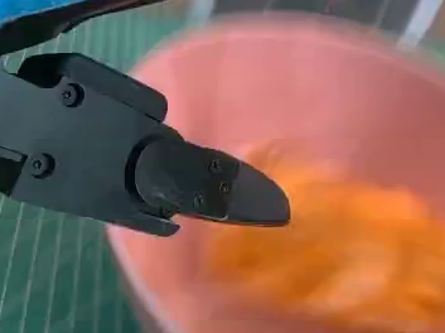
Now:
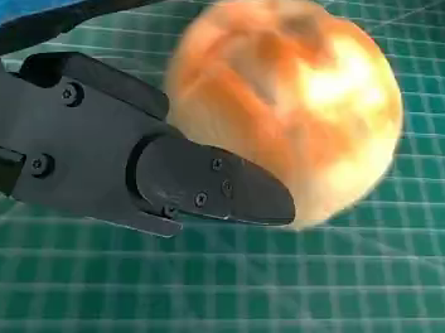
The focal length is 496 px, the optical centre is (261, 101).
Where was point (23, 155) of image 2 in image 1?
on the gripper
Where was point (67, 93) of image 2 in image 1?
on the gripper
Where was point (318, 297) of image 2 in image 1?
out of view
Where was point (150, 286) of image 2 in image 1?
out of view
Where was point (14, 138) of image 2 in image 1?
on the gripper
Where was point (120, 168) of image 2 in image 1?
on the gripper
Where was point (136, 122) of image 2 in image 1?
on the gripper
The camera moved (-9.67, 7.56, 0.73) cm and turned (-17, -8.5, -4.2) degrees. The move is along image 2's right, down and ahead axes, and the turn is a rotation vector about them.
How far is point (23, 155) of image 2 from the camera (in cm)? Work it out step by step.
In image 1: it moves with the camera, so can't triangulate
Depth by eye ≈ 7.1 cm
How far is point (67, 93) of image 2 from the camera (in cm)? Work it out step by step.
In image 1: it moves with the camera, so can't triangulate
Depth by eye ≈ 7.7 cm
